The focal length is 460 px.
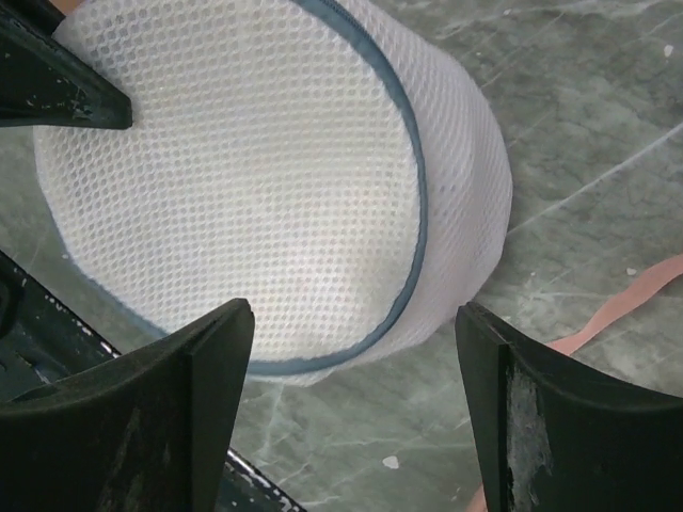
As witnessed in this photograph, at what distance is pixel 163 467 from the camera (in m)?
0.089

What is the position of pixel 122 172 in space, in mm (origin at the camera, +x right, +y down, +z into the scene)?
(-87, -33, 189)

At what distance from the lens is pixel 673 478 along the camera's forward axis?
4.5 centimetres

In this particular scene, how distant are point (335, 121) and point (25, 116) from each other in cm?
11.0

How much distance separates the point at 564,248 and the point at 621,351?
6.2cm

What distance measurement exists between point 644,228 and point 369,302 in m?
0.152

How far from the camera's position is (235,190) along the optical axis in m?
0.183

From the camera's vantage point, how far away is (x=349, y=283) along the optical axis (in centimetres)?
18.0

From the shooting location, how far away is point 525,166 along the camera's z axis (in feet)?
0.787

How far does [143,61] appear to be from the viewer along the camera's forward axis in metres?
0.166

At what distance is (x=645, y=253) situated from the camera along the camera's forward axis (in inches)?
8.82

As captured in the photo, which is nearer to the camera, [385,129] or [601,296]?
[385,129]

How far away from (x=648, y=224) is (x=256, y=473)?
0.966 ft

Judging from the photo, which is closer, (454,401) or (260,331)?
(260,331)

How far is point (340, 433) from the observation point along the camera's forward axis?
30.3 centimetres

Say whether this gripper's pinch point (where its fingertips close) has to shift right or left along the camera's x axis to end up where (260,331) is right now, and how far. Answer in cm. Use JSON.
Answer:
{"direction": "left", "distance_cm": 3.7}

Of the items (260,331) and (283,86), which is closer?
(283,86)

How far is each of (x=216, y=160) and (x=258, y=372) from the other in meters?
0.089

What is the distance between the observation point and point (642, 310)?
0.747 feet

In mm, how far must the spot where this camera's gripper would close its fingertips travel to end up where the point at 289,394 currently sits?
184

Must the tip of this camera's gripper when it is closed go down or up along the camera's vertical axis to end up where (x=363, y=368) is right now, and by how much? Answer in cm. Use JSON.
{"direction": "down", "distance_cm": 5.2}

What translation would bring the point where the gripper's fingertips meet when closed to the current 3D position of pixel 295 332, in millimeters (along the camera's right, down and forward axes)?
(-23, 13, 40)

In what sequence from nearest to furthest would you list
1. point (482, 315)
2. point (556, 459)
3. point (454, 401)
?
point (556, 459) < point (482, 315) < point (454, 401)

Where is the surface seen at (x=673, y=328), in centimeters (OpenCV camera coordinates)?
(16.9, 3.7, 22.3)

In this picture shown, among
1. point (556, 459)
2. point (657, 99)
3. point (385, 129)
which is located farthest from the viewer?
point (657, 99)

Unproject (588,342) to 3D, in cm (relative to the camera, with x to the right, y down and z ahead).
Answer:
(13.3, 4.7, 23.9)

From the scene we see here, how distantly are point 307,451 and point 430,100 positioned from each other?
0.807 ft
